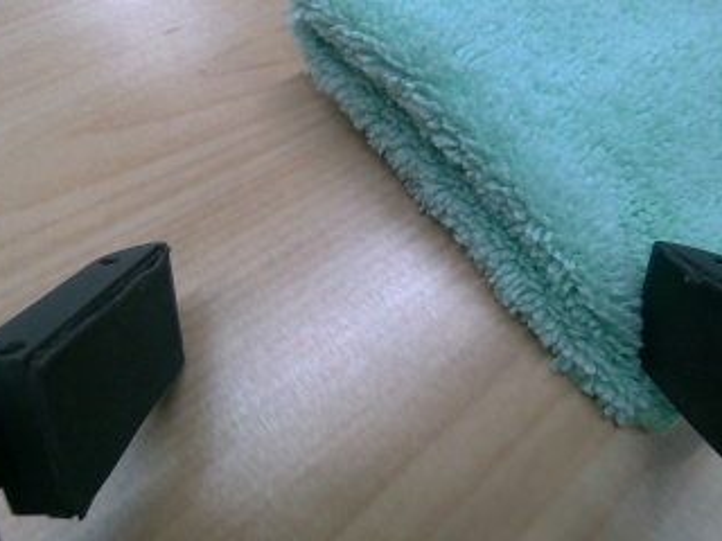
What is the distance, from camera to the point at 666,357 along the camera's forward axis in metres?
0.08

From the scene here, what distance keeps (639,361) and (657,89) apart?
5.8 cm

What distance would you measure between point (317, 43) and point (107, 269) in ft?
0.20

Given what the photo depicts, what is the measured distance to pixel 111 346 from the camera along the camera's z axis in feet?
0.23

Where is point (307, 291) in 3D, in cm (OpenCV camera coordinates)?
(-1.1, 0.5, 10.3)

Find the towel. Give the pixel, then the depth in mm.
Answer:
[619,158], 93 mm

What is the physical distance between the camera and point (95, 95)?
0.403ft

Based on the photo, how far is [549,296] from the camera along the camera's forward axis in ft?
0.29

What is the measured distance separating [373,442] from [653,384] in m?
0.05

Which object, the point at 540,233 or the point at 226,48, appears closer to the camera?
the point at 540,233

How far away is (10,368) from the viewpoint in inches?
2.21

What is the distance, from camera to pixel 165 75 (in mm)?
126

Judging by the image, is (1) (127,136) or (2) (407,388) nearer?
(2) (407,388)

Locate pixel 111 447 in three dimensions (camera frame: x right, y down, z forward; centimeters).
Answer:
(-3.5, 2.5, 6.9)

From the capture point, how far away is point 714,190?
0.310 ft

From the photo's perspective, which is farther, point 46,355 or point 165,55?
point 165,55

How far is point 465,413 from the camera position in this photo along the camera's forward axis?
9.4 cm

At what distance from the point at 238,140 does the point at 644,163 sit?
89mm
